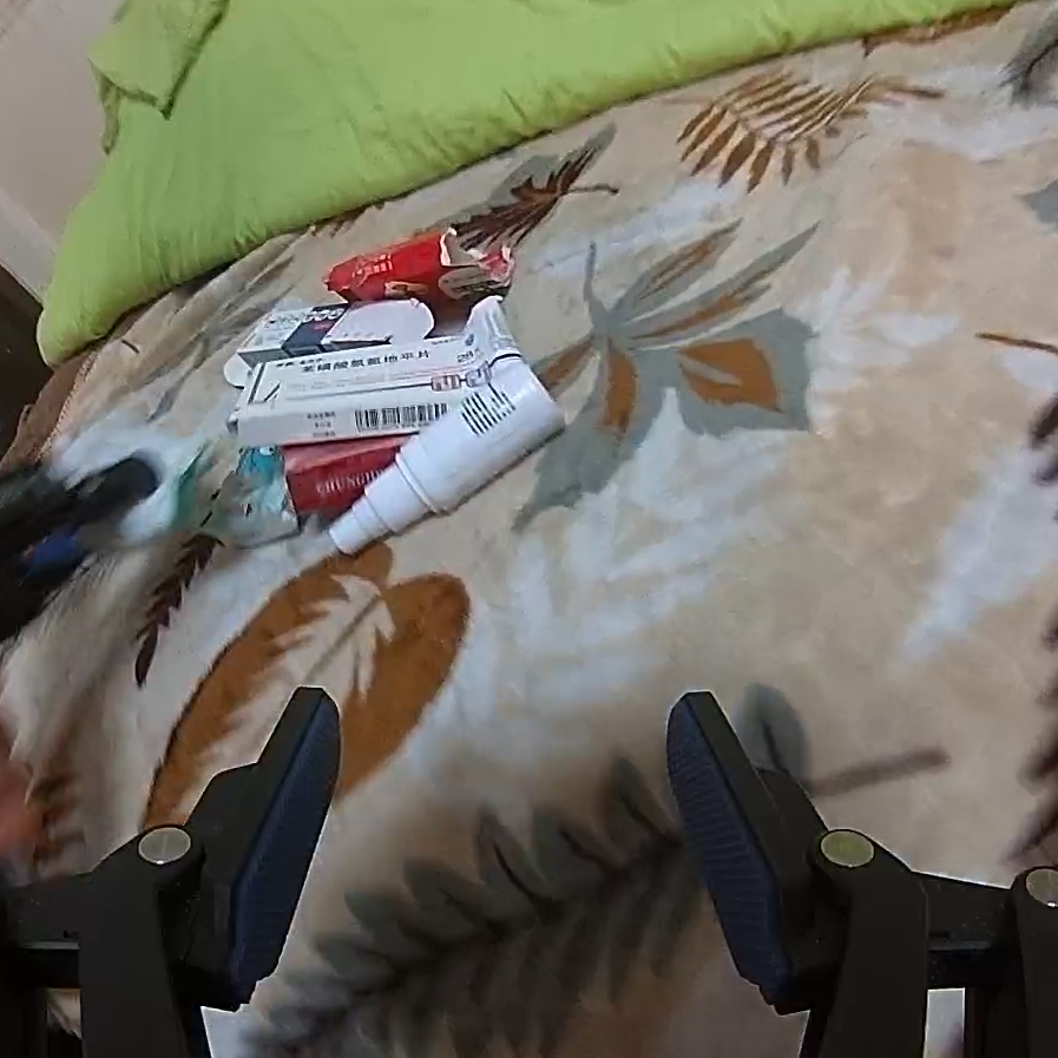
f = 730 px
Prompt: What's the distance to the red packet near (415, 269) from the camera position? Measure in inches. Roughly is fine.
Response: 13 in.

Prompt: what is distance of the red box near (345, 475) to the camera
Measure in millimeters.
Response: 286 mm.

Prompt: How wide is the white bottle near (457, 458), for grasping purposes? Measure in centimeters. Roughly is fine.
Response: 3 cm.

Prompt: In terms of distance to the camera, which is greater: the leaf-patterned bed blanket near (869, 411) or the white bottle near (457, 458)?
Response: The white bottle.

